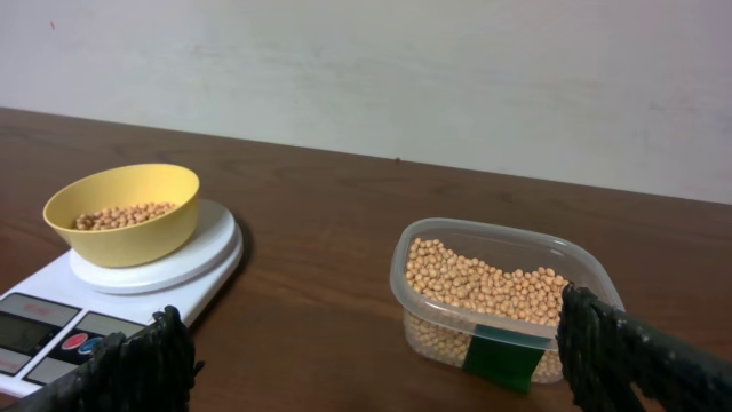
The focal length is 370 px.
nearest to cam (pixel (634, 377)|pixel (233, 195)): pixel (634, 377)
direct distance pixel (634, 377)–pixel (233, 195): 48 centimeters
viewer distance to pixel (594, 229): 47 centimeters
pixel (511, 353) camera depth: 24 centimeters
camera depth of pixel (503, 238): 32 centimeters
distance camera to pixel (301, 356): 29 centimeters
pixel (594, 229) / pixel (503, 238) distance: 23 centimeters
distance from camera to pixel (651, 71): 49 centimeters
